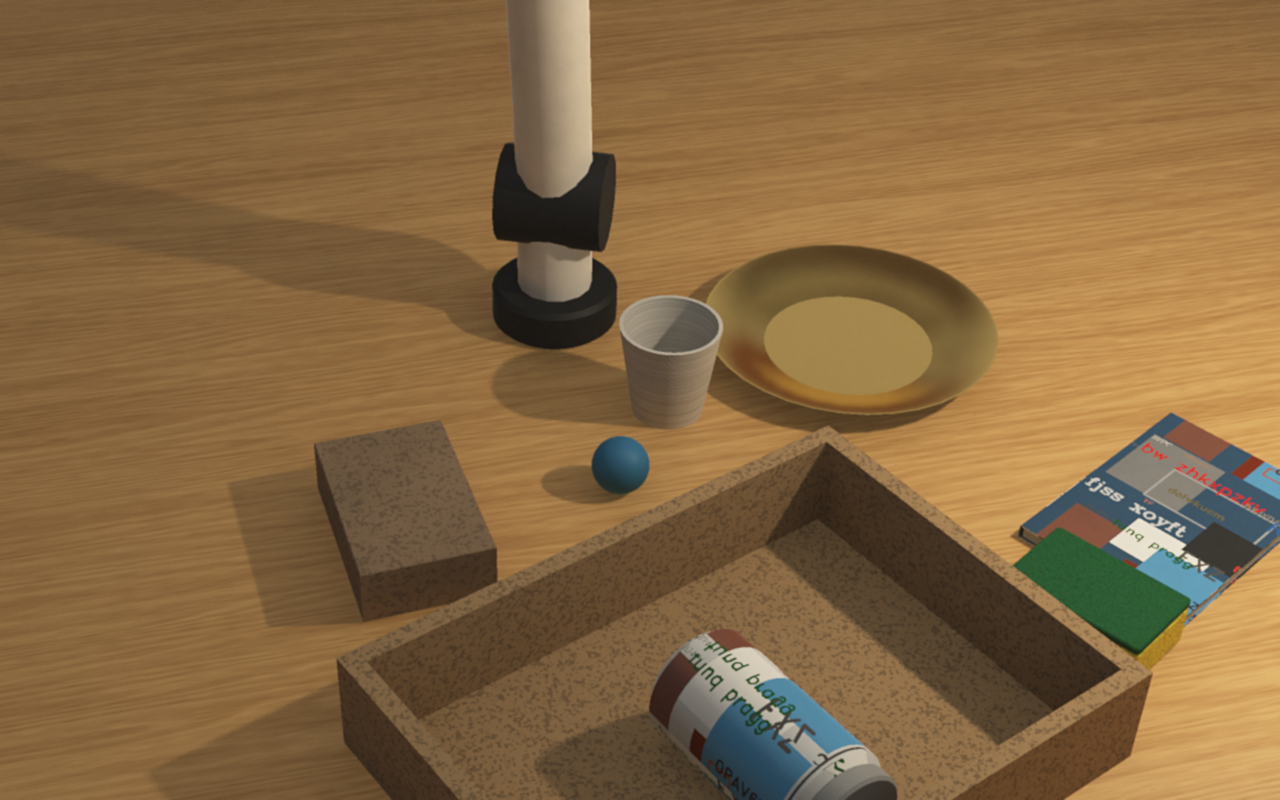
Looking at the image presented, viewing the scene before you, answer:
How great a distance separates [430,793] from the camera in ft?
3.651

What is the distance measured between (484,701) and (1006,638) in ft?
1.130

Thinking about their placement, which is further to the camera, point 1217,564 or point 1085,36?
point 1085,36

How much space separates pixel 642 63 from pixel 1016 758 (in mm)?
1025

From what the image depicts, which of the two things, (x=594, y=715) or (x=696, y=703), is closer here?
(x=696, y=703)

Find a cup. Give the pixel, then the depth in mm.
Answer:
(669, 376), 1432 mm

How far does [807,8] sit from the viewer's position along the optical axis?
6.773ft

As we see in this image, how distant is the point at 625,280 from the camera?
1635 millimetres

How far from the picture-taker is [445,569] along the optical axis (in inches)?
50.83

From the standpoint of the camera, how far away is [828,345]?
1.561 metres

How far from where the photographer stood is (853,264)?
1636 mm

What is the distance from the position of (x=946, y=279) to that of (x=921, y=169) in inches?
8.69

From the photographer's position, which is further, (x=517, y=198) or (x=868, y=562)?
(x=517, y=198)

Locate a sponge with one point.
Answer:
[1108,595]

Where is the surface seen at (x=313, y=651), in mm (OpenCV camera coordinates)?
(-217, 167, 1272)

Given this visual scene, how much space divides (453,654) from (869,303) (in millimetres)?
563

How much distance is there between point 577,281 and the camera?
1.541 metres

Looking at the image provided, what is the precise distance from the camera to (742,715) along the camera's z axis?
1.134 m

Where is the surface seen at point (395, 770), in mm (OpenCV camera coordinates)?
(-147, 222, 1148)
